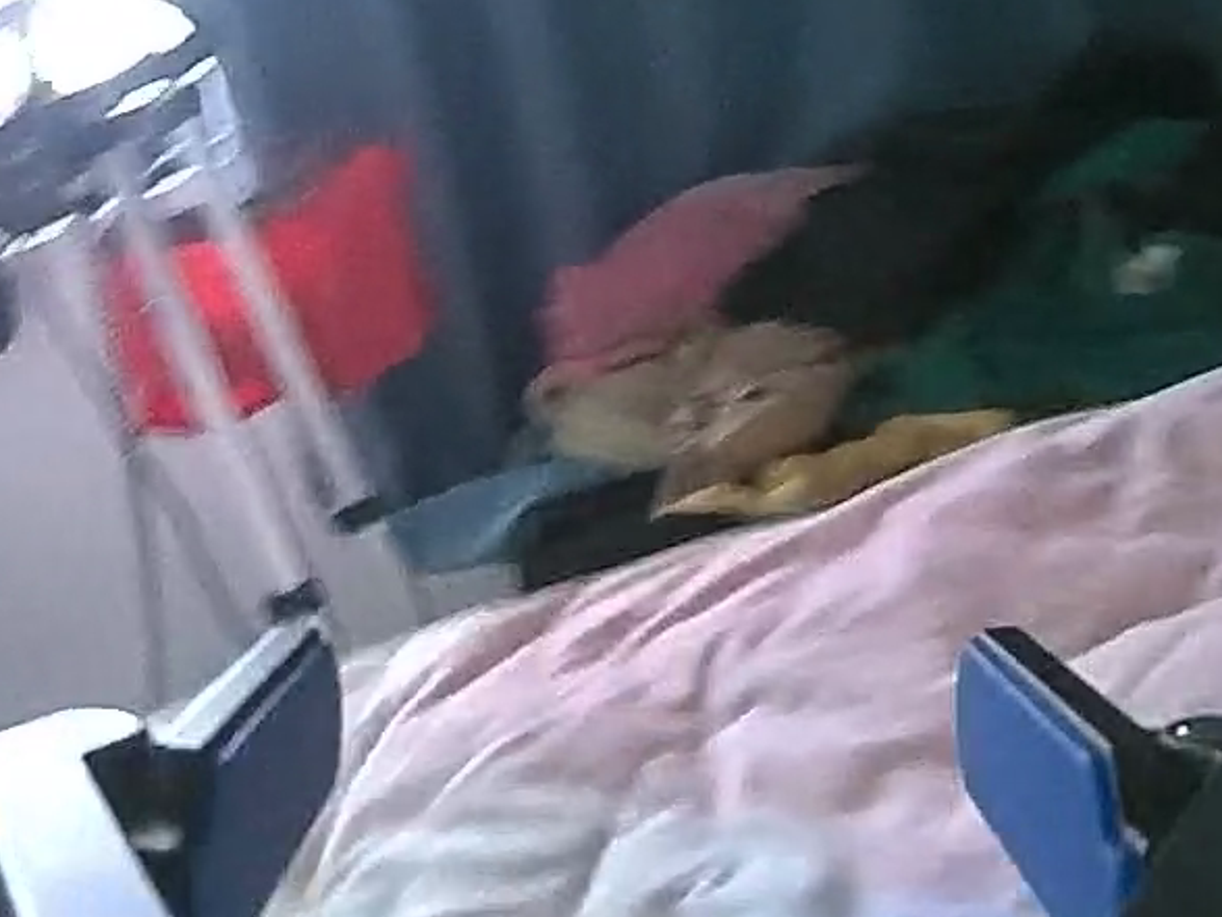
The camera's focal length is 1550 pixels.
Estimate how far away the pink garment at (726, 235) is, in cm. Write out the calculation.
Physical size: about 35.9 cm
Edge pixels: (546, 352), (831, 169)
Size in the image = sqrt((831 - 546)^2 + (352 - 169)^2) = 339 px
Distance from the camera = focal length * physical size / size in the image = 1550 * 35.9 / 339 = 164.1 cm
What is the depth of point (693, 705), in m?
0.61
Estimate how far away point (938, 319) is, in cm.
136.7
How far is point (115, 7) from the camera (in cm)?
142.0
